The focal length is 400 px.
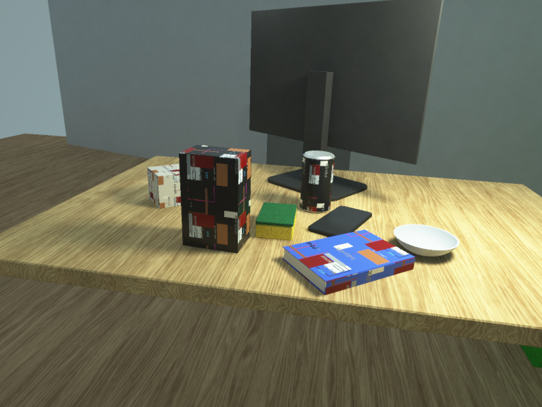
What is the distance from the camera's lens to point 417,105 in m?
0.802

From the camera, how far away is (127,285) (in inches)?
22.98

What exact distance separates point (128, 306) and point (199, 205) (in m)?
1.540

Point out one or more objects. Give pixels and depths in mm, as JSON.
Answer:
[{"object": "can", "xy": [316, 181], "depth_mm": 814}, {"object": "box", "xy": [215, 197], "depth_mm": 632}, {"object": "sponge", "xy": [276, 221], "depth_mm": 707}, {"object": "book", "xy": [347, 260], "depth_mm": 600}]

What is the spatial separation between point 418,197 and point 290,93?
1.351 ft

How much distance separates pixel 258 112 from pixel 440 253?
65.9cm

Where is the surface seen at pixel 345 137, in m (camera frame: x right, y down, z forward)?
(0.175, -0.155, 0.939)

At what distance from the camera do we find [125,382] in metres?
1.515

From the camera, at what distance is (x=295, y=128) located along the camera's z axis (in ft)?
3.407

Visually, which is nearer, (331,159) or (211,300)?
(211,300)

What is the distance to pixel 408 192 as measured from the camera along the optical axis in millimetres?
1001

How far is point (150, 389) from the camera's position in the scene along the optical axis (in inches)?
58.50

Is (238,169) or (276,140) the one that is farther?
(276,140)

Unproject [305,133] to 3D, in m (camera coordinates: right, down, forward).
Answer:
(0.085, -0.172, 0.986)

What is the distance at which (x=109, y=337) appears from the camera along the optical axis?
1751 mm

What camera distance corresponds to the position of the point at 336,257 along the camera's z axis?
609 mm

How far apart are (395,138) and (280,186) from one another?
304mm

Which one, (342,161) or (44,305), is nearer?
(44,305)
